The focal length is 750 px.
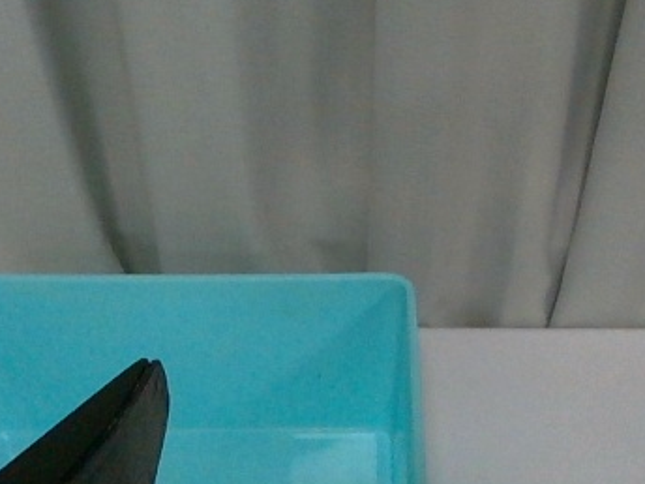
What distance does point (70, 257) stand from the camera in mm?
469

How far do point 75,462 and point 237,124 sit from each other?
333mm

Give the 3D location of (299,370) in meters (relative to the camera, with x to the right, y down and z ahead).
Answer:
(-0.012, 0.068, 0.405)

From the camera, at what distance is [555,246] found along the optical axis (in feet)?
1.493

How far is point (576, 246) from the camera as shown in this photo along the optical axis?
1.476ft

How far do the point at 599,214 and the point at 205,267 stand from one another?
24.1 cm

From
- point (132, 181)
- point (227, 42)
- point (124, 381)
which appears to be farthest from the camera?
point (132, 181)

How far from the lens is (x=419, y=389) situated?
0.997 ft

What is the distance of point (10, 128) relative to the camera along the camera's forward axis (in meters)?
0.415

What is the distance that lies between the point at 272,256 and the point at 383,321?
10.7 centimetres

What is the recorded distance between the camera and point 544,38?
365mm

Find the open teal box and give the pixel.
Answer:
[70, 327]

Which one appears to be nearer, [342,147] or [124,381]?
[124,381]

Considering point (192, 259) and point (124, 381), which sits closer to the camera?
point (124, 381)

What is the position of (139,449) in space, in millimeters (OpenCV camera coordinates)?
(-22, 25, 94)

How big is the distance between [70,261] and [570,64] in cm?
31.4

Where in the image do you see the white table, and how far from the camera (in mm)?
(632, 458), 412 mm

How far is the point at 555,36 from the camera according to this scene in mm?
365

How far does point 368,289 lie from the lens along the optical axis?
37.2 centimetres
